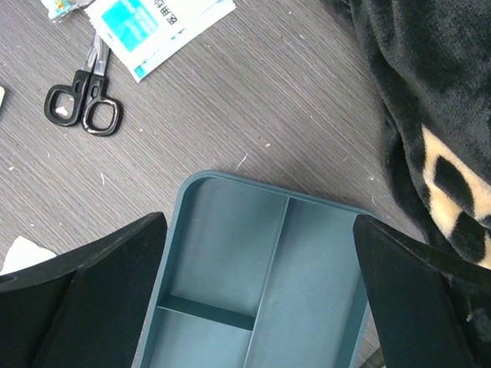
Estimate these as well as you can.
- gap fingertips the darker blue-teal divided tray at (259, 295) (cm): 13.7
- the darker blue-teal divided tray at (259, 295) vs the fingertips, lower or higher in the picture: lower
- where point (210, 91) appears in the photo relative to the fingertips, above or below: above
